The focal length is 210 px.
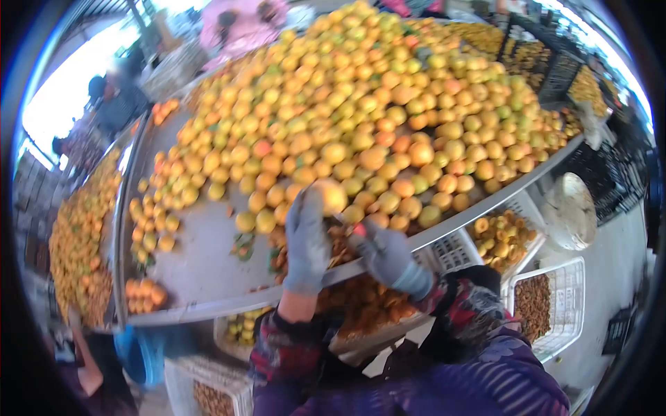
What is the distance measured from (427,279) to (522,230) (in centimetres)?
62.6

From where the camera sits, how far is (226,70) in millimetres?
730

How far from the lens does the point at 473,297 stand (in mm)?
268

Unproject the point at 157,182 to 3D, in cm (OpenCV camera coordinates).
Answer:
(-57.9, -6.0, 50.6)

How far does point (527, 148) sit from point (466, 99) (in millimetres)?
241

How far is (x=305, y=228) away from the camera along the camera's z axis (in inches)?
9.81

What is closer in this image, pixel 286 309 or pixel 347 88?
pixel 286 309

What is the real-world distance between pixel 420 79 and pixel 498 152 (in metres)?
0.283

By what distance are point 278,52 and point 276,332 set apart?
64.7 cm

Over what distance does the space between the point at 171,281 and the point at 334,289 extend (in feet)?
1.573

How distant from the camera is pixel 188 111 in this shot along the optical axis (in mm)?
706

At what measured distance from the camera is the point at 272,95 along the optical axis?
50.4 cm

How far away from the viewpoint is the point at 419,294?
27.1 centimetres

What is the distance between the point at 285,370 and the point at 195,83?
45.77 inches

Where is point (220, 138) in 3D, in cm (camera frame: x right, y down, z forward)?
(-31.7, -16.9, 50.3)

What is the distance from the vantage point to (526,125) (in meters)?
0.416

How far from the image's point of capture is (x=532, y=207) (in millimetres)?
537

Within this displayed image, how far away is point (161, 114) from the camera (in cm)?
71.4

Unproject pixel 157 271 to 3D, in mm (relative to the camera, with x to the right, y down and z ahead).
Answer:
(-523, 207, 431)
